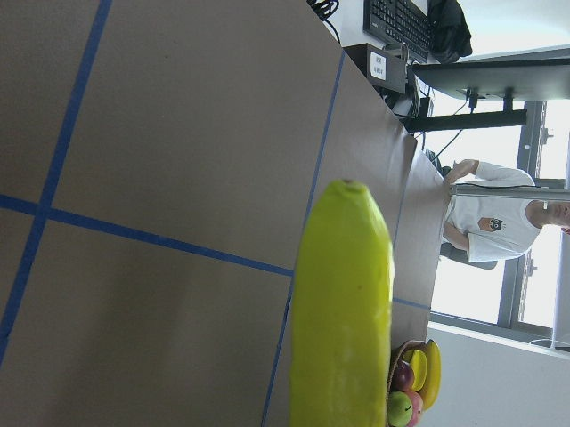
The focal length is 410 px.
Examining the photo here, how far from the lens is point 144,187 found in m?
0.421

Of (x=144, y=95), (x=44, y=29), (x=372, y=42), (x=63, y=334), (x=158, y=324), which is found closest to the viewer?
(x=44, y=29)

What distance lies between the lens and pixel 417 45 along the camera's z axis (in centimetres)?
124.2

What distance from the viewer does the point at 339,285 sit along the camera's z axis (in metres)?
0.116

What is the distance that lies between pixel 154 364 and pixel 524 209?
2.112 m

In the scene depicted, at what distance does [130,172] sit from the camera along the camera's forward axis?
1.334ft

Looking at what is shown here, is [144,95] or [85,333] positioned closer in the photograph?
[85,333]

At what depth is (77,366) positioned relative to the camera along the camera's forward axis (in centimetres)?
38.0

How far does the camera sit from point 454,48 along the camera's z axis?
53.33 inches

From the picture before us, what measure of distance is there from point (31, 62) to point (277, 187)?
1.123 feet

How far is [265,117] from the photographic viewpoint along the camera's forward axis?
0.565 m

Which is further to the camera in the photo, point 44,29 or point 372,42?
point 372,42

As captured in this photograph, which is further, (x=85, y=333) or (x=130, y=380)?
(x=130, y=380)

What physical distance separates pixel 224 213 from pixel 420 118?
821mm

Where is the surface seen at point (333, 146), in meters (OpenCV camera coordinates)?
(0.084, -0.120, 0.717)

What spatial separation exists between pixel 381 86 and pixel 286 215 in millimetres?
486

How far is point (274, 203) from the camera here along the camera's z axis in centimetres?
59.8

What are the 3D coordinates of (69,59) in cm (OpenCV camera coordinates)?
(-18.3, -13.3, 35.1)

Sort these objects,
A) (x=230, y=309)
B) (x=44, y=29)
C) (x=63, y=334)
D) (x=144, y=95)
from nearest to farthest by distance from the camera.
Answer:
1. (x=44, y=29)
2. (x=63, y=334)
3. (x=144, y=95)
4. (x=230, y=309)

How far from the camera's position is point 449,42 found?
1.317m

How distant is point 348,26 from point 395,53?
0.197 metres

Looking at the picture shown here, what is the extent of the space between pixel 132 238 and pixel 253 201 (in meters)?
0.186

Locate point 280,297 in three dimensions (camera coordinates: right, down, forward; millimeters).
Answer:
(-6, 126, 631)
